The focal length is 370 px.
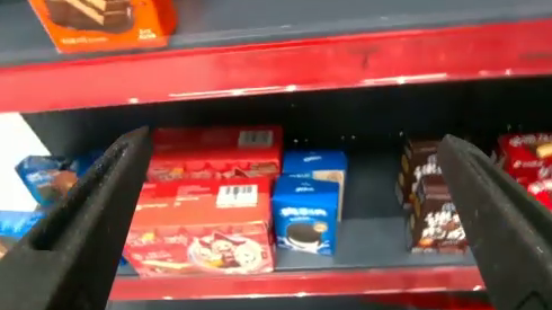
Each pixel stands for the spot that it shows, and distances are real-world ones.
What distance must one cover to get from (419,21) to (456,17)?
3.1cm

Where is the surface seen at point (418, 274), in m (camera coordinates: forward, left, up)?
(0.619, -0.240, -0.201)

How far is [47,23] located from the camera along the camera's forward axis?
0.984 ft

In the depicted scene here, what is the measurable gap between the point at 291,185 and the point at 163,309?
71.3 cm

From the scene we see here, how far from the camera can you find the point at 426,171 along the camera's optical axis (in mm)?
592

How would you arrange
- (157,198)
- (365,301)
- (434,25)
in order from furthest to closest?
(365,301) → (157,198) → (434,25)

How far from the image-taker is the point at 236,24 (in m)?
0.331

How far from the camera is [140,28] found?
29.8 cm

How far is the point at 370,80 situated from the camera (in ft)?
1.044

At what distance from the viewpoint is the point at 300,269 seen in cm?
63.3

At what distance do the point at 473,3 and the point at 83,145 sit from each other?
79.5cm

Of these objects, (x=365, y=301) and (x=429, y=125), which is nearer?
(x=429, y=125)

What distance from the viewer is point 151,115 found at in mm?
760

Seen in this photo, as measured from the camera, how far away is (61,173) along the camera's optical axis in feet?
2.240

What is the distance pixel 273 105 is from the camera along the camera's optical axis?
74.0cm

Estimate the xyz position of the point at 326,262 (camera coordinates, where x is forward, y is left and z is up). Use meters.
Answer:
(0.635, -0.086, -0.185)

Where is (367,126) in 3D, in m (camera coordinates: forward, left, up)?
(0.772, -0.190, 0.058)

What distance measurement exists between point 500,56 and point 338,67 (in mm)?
133

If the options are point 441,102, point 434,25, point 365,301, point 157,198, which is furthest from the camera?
point 365,301

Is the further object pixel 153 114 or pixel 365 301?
pixel 365 301

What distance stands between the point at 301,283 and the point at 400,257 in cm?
17.5

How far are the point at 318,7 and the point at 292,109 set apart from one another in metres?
0.409

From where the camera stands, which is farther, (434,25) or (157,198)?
(157,198)
